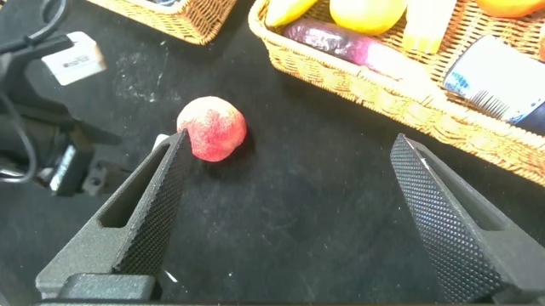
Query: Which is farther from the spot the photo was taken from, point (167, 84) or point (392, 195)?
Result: point (167, 84)
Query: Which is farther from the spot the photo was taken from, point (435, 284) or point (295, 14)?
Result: point (295, 14)
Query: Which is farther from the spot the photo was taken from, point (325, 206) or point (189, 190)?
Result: point (189, 190)
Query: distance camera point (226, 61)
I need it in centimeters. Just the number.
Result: 36.1
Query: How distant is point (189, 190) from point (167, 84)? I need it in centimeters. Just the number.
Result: 15.9
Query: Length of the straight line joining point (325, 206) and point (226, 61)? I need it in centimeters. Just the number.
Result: 22.4
